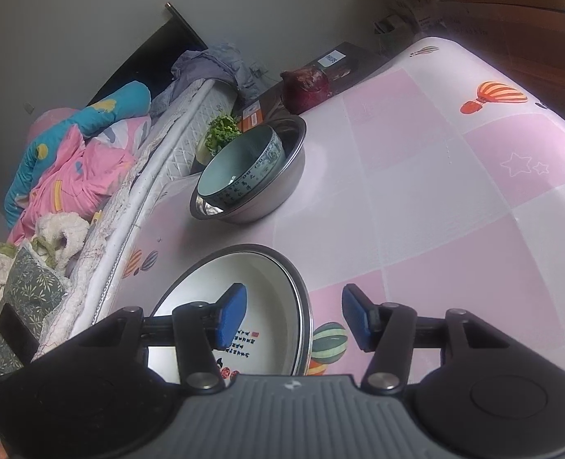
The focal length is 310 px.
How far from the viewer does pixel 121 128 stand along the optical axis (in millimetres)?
1052

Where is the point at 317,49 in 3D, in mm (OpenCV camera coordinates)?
(202, -1056, 1586)

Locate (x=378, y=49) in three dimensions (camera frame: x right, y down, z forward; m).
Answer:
(0.563, -1.061, 1.531)

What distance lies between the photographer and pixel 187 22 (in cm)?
146.2

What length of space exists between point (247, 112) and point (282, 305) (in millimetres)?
721

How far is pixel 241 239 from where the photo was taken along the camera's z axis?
344 millimetres

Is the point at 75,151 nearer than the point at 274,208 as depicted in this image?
No

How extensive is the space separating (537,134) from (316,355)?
0.26 metres

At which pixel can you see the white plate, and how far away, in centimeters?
(256, 280), 25.3 centimeters

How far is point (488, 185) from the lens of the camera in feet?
0.63

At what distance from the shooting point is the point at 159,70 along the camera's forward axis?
162.4 centimetres

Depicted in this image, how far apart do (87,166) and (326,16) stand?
57.75 inches

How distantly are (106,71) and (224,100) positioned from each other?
38.83 inches

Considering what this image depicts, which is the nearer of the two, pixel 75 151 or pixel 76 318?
pixel 76 318

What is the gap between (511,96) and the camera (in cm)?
23.0

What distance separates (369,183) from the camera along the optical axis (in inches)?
10.90

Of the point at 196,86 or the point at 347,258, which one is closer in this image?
the point at 347,258

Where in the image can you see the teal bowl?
[239,173]

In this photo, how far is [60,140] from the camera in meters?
0.87
